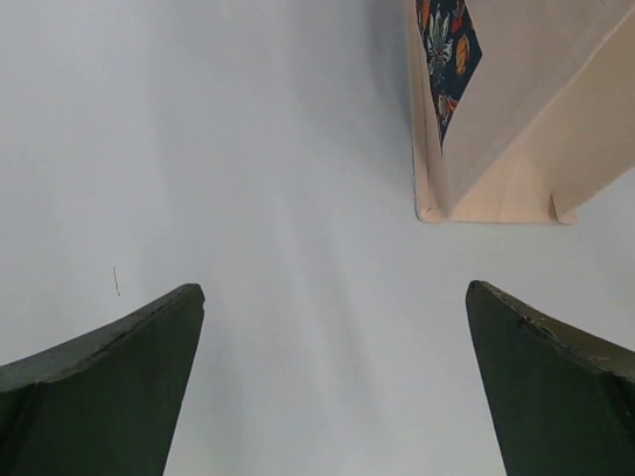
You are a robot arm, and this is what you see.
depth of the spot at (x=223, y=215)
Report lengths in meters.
Approx. 0.396 metres
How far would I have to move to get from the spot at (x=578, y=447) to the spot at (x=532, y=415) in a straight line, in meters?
Approx. 0.019 metres
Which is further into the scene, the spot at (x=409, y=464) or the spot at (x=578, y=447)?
The spot at (x=409, y=464)
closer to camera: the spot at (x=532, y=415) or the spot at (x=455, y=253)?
The spot at (x=532, y=415)
